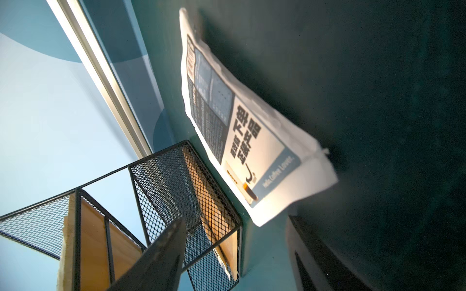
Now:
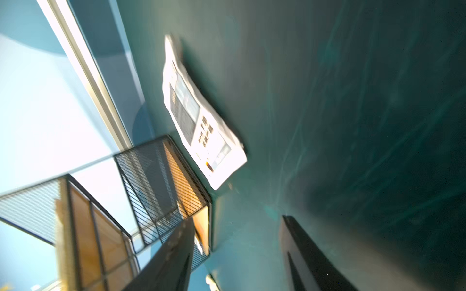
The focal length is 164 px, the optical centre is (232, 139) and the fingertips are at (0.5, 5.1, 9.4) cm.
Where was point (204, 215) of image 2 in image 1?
[233, 239]
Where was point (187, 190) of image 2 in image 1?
[211, 205]
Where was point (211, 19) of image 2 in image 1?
out of view
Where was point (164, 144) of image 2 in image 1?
[183, 151]
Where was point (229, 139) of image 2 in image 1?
[294, 141]
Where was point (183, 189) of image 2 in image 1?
[206, 204]
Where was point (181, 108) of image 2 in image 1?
[205, 107]
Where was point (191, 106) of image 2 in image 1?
[218, 97]
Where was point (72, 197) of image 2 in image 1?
[82, 214]
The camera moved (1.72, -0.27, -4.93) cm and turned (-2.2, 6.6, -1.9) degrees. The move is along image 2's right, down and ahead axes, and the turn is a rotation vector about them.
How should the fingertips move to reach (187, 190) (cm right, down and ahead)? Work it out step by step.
Match in image 1: (211, 205)
Lens distortion: small
Without the rotation = (211, 205) rotated by (2.2, -6.6, 1.9) degrees = (190, 198)
Disparity in y = 198 - 190 = 8 px, too small to triangulate
Depth ≈ 27.3 cm
Right of the camera ≈ -7.5 cm
Down from the camera ≈ 8.0 cm
Offset = (right, down, depth) - fingertips = (-7.5, 8.0, 27.3) - (0.5, 5.1, 9.4) = (-8.0, 2.9, 17.9) cm
Is that point where the fingertips would close? no
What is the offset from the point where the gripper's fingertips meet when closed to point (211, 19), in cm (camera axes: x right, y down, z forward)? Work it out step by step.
Match in image 1: out of view, so can't triangulate
Depth ≈ 10.1 cm
Right of the camera ≈ -1.3 cm
Down from the camera ≈ -6.9 cm
Offset = (right, down, depth) - fingertips = (-1.3, -6.9, 10.1) - (0.5, 5.1, 9.4) = (-1.8, -12.0, 0.7) cm
Is that point where the fingertips would close? no
